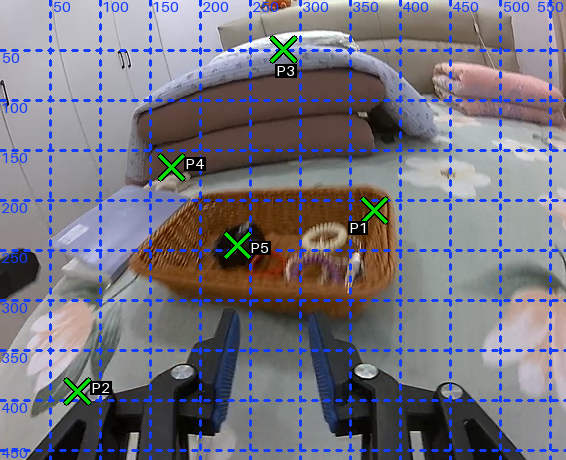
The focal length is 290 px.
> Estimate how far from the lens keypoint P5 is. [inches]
11.8 in
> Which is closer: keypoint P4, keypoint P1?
keypoint P1
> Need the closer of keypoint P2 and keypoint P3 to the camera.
keypoint P2
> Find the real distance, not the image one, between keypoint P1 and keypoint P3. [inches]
18.3 in
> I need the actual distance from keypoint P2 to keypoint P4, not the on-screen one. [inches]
23.4 in
